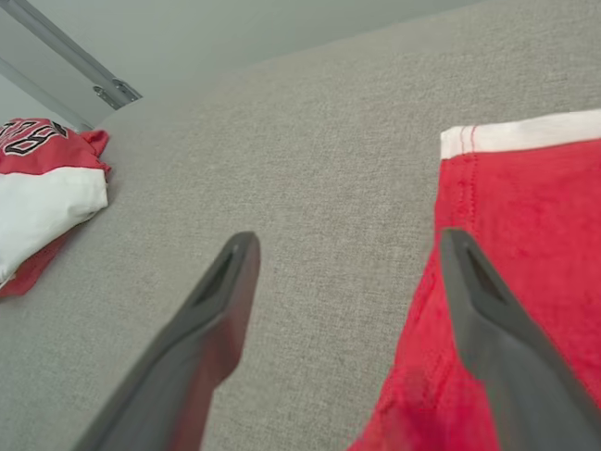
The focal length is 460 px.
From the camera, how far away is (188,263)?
1.043 ft

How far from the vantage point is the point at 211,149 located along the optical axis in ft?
1.26

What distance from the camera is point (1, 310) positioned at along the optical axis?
0.47m

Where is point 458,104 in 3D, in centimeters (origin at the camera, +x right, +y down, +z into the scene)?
(9.2, -7.0, 25.6)

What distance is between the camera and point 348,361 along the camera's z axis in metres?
0.21

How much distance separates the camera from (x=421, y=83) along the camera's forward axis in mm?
286

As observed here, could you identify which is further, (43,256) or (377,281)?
(43,256)

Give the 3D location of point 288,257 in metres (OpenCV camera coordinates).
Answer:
(-0.006, 0.019, 0.267)

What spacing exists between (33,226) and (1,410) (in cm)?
15.1

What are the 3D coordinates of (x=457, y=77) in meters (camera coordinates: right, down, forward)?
(0.097, -0.091, 0.271)

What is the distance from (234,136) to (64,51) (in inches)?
31.99

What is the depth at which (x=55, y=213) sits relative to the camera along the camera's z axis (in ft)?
1.37

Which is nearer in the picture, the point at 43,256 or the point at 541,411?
the point at 541,411

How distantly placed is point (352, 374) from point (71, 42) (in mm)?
1034

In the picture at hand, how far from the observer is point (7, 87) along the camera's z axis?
90.4cm

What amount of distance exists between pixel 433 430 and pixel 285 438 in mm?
73

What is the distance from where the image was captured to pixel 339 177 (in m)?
0.28

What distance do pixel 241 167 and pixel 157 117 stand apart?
0.20 metres

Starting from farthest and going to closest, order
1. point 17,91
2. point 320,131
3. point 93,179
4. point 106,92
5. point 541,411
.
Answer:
point 106,92, point 17,91, point 93,179, point 320,131, point 541,411

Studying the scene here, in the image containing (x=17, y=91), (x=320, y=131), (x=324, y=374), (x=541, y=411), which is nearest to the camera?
(x=541, y=411)

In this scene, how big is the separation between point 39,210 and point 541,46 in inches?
16.46

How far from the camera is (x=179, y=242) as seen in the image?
337 mm

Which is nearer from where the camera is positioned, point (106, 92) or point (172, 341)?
point (172, 341)
